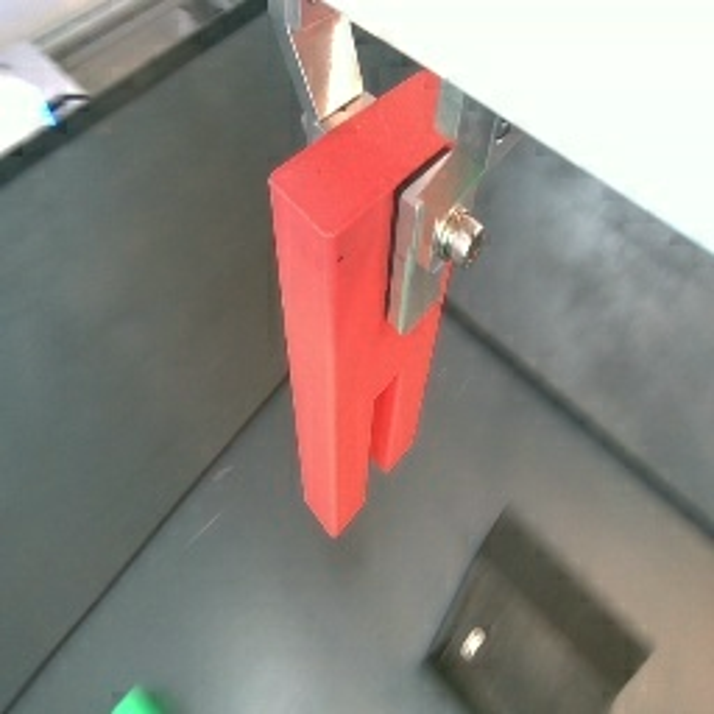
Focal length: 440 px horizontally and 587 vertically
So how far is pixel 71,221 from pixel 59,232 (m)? 0.009 metres.
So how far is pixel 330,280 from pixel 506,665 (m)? 0.306 metres.
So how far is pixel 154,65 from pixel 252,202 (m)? 0.106 metres.
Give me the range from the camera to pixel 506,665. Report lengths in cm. 32.5 centimetres.
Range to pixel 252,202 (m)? 0.384 metres.
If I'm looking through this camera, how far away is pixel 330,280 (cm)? 11.7 centimetres.
